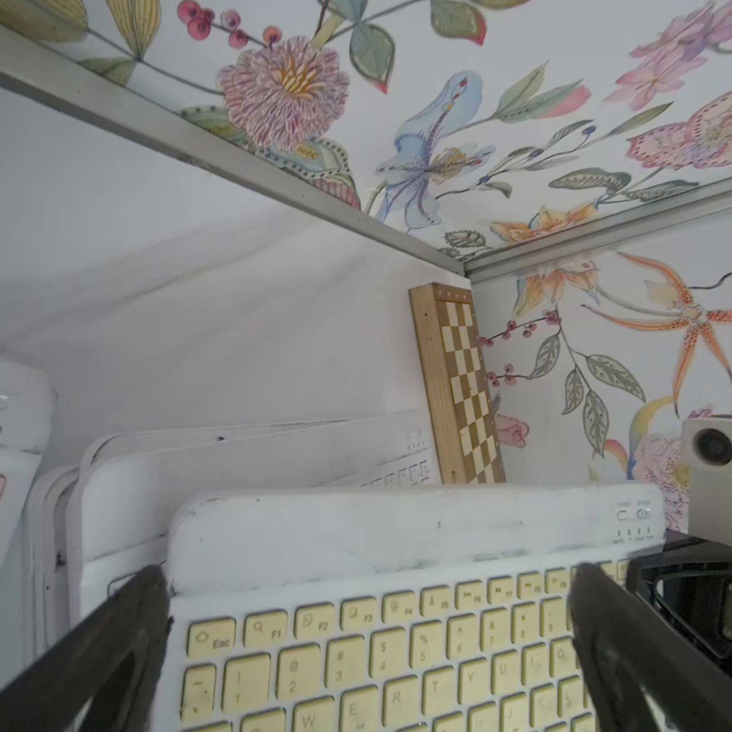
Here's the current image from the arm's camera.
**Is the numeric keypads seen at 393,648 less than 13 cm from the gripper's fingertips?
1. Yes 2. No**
1. Yes

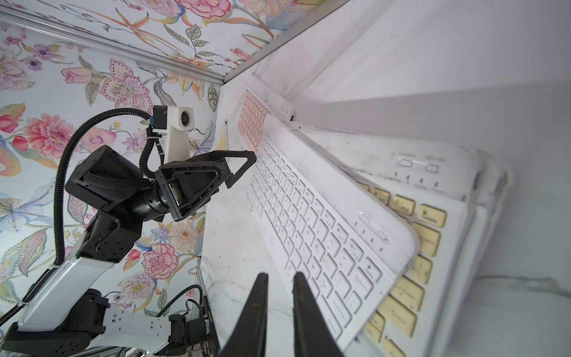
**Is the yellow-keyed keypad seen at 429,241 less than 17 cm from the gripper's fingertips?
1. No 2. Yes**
2. Yes

